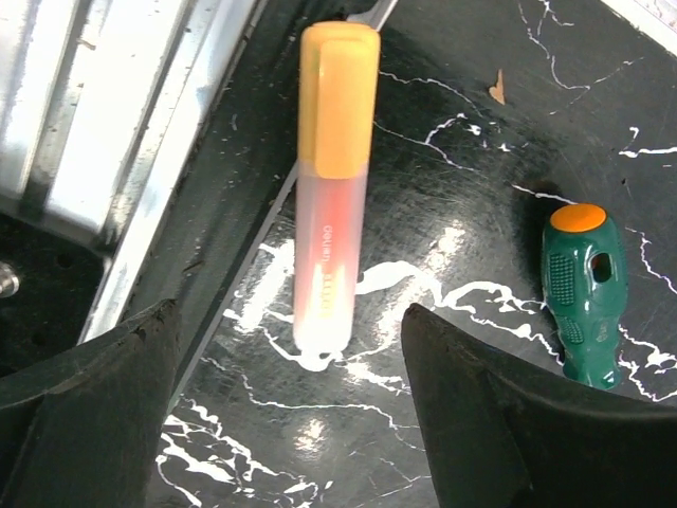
So how far away from us is the spot at pixel (288, 122) in this picture?
A: 28.3 cm
B: 16.8 cm
B
Depth check: which is nearer the camera, the spot at pixel (516, 301) or the spot at pixel (462, 85)?
A: the spot at pixel (516, 301)
B: the spot at pixel (462, 85)
B
what is distance of the spot at pixel (500, 204) to the camera
A: 74.1 cm
B: 151.1 cm
C: 17.8 cm
D: 36.4 cm
C
